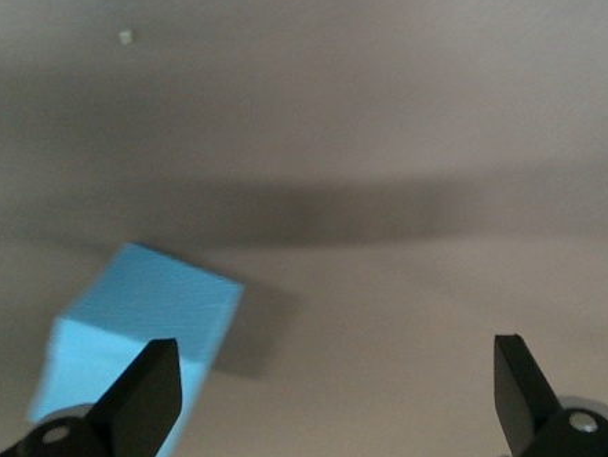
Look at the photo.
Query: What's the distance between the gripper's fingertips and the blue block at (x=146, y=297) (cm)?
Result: 11.5
